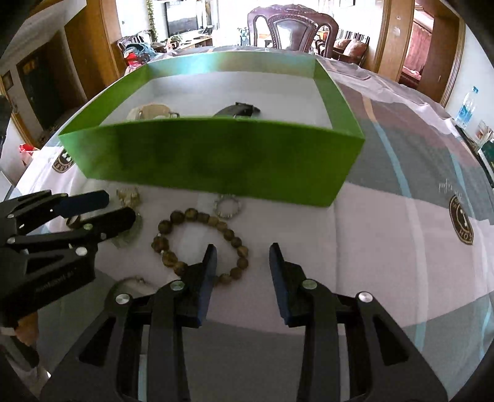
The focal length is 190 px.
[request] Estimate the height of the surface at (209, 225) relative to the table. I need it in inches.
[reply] approx. 0 inches
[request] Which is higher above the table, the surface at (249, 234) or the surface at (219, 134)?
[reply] the surface at (219, 134)
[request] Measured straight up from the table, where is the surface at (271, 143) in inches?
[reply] approx. 2 inches
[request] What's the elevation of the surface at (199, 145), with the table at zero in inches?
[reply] approx. 2 inches
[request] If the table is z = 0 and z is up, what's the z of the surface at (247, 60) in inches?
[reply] approx. 2 inches
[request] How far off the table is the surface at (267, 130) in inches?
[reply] approx. 3 inches
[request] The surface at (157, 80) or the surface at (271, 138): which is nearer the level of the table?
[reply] the surface at (157, 80)
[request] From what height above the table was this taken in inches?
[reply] approx. 5 inches
